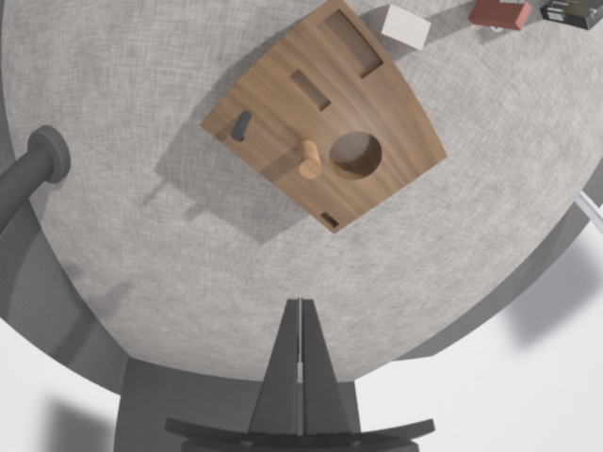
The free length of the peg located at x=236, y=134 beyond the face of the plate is 4.2 cm.
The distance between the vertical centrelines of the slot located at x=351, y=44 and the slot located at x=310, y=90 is 4.9 cm.
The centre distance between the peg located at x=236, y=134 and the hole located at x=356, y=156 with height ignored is 10.1 cm.
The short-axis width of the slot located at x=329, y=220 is 0.9 cm.
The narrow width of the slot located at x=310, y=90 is 1.2 cm.
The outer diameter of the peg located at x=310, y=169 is 1.6 cm.
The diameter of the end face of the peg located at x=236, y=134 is 0.9 cm.
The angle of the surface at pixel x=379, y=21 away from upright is 0 deg.
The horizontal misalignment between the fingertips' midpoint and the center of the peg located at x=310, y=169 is 3.0 cm.
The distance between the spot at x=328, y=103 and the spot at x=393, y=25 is 8.9 cm.
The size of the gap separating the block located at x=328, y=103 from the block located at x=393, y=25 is 1.0 cm.
